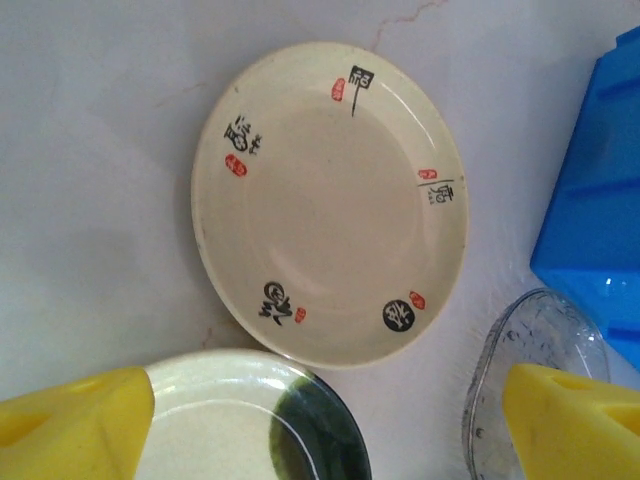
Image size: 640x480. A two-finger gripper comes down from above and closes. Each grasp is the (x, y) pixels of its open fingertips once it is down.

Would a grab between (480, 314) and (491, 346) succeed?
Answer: No

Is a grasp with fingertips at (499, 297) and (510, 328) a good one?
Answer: Yes

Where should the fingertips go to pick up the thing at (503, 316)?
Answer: [[494, 294], [513, 327]]

